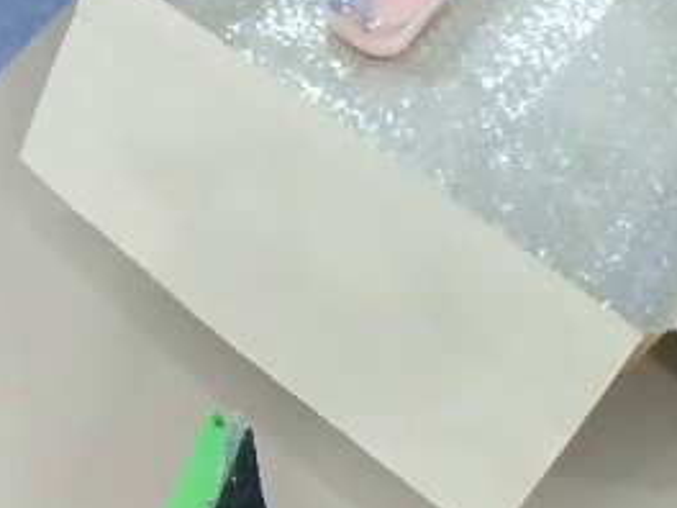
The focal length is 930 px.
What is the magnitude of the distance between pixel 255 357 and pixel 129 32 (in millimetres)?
180

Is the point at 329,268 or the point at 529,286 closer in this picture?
the point at 529,286

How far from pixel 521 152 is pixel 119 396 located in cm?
26.2

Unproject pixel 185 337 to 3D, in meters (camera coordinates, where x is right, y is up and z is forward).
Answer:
(-0.086, -0.047, 0.514)

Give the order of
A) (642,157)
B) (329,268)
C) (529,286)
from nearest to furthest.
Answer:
(529,286) < (329,268) < (642,157)

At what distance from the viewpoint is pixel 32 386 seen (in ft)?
1.705

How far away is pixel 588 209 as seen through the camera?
48.6 cm

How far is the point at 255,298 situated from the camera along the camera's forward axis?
1.524 ft

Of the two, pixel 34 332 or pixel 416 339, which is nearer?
pixel 416 339

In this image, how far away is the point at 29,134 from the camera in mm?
522

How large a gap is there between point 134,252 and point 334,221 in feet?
0.417

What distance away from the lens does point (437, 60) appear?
1.731ft

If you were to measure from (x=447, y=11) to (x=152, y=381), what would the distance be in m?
0.273

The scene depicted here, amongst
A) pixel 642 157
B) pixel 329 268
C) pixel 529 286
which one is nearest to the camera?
pixel 529 286

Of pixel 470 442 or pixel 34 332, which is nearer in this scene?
pixel 470 442

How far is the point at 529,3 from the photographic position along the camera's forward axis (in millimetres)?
530

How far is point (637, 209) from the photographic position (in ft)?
1.581

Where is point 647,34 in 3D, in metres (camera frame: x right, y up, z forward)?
(0.179, 0.128, 0.512)

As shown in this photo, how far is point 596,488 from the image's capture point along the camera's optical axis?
45.8cm

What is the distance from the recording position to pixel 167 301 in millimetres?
522

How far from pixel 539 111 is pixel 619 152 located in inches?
1.99

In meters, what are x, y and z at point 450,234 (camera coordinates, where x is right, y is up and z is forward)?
(0.049, 0.008, 0.408)

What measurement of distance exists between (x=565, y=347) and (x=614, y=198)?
12.8 cm
